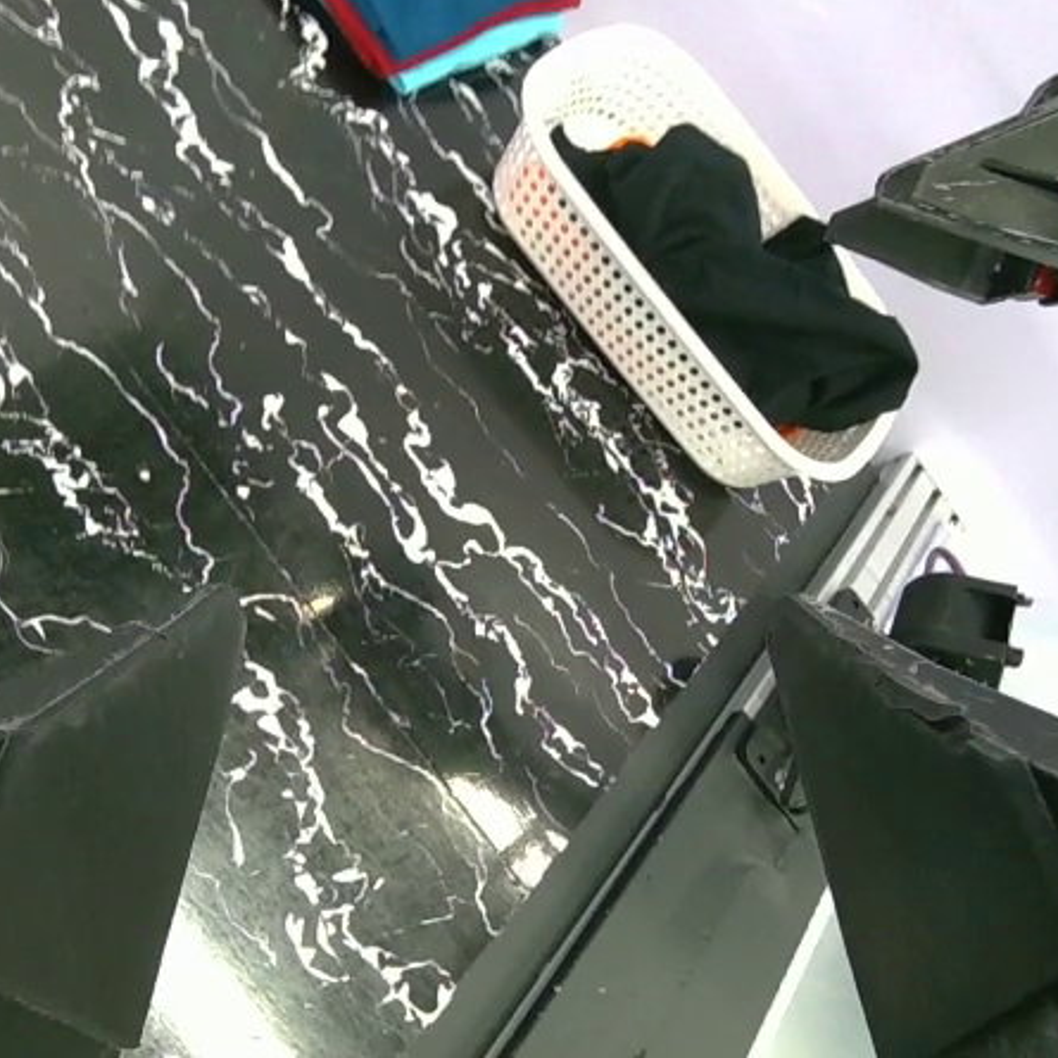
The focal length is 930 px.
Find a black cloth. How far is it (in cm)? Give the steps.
Pixel: (816, 357)
Edge pixels: (657, 147), (867, 417)
Size in the image = sqrt((867 - 657)**2 + (417 - 147)**2) = 342 px
True size ~ 24.2 cm
Depth = focal length * true size / size in the image = 930 * 24.2 / 342 = 65.8 cm
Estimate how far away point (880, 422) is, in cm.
68.0
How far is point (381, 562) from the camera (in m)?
0.506
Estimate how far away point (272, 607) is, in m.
0.462
